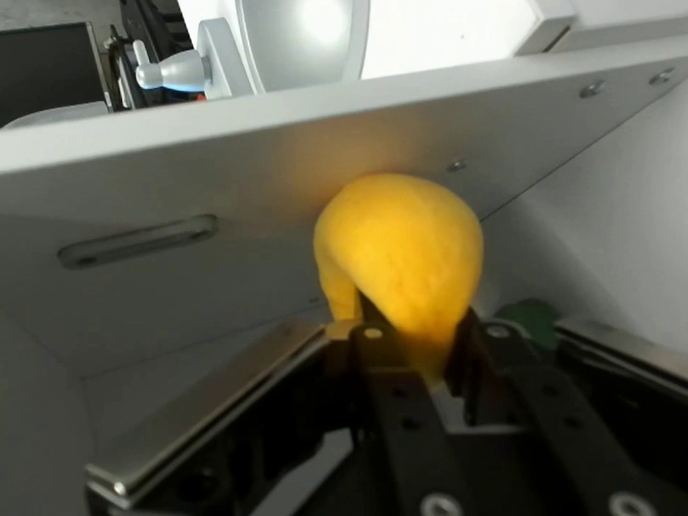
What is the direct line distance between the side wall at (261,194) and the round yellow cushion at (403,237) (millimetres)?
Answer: 43
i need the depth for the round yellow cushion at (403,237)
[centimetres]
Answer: 14.3
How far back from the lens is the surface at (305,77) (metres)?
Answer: 0.292
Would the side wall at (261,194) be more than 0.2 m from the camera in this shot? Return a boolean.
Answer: False
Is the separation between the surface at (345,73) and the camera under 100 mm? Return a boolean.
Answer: False
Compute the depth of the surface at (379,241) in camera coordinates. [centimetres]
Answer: 14.4
